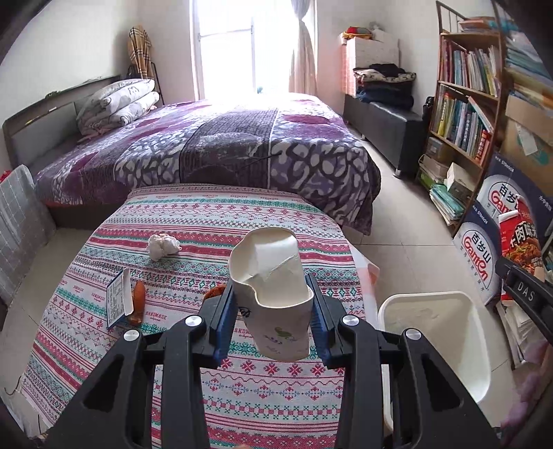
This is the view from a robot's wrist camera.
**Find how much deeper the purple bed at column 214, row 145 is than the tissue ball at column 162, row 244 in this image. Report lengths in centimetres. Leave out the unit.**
20.9

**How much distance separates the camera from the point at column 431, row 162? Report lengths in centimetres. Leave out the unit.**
87.9

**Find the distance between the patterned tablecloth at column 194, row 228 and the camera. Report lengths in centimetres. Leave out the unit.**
39.5

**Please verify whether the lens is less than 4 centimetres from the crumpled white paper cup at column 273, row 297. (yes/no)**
No

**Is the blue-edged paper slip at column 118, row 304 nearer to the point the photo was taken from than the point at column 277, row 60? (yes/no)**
Yes

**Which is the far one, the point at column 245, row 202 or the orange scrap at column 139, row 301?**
point at column 245, row 202

